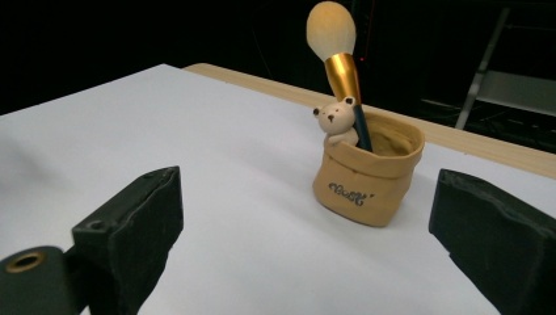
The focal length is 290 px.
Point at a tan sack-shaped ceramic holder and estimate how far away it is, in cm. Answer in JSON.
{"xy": [362, 183], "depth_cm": 22.3}
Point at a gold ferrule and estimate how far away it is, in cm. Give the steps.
Position in the image: (340, 67)
Opposite edges: (329, 83), (357, 76)
Apparent size = sqrt((357 - 329)^2 + (83 - 76)^2) = 29 px
True size: about 2.4 cm
Distance from the camera = focal length * true size / apparent size = 290 * 2.4 / 29 = 24.0 cm
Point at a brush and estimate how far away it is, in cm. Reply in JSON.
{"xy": [331, 24], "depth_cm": 23.7}
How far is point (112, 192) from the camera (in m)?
0.299
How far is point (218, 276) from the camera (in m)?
0.217
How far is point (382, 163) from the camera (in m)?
0.208
